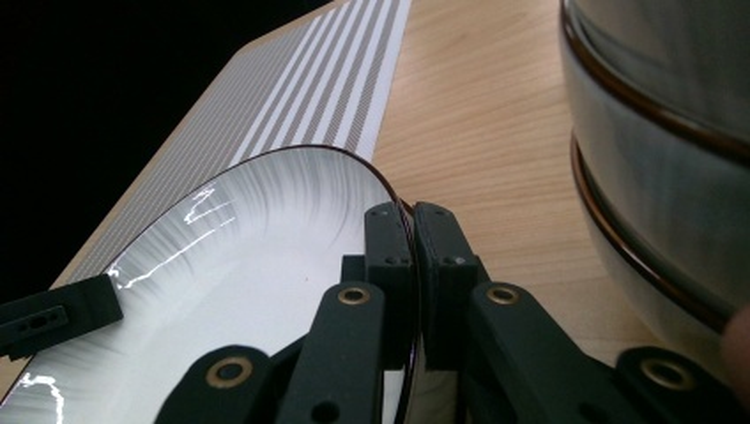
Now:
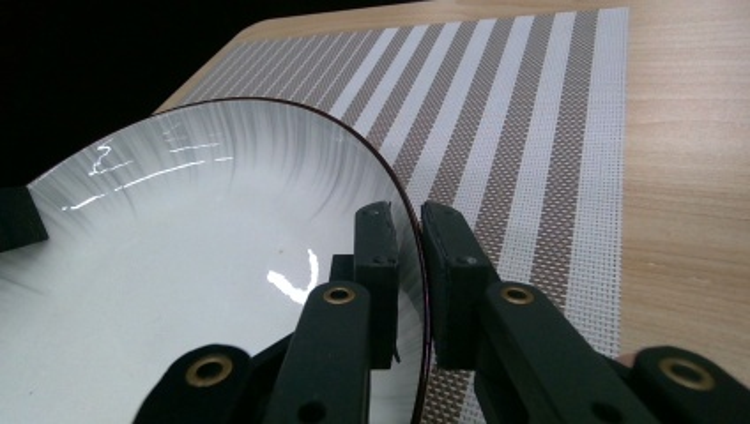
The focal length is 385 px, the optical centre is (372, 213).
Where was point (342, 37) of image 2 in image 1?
[294, 30]
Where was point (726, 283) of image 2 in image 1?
[431, 24]
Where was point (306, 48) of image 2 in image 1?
[276, 41]
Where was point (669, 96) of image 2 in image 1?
out of view
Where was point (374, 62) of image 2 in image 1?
[312, 30]
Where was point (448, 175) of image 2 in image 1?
[348, 44]
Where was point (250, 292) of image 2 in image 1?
[275, 103]
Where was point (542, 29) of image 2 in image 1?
out of view
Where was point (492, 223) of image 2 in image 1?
[364, 47]
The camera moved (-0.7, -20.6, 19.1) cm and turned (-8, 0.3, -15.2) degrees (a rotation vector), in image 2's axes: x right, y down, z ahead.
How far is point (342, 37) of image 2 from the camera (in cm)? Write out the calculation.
In image 1: (294, 30)
Lens distortion: small
Without the rotation = (294, 30) rotated by (8, -0.3, 15.2) degrees = (348, -57)
Disparity in y = -57 - 37 = -94 px
Pixels from centre = -57 - 213 = -270 px
Depth = (focal length · move down - pixels from centre · move ahead) / disparity = (385 · (-20.6) - (-270) · 19.1) / (-94) = (-7931 - (-5157)) / (-94) = -2774 / (-94) = 29.5 cm
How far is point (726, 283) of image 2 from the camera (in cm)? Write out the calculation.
In image 1: (431, 24)
Lens distortion: small
Without the rotation = (431, 24) rotated by (8, -0.3, 15.2) degrees = (492, -23)
Disparity in y = -23 - 283 = -306 px
Pixels from centre = -23 - 213 = -236 px
Depth = (focal length · move down - pixels from centre · move ahead) / disparity = (385 · (-20.6) - (-236) · 19.1) / (-306) = (-7931 - (-4507.6)) / (-306) = -3423.4 / (-306) = 11.2 cm
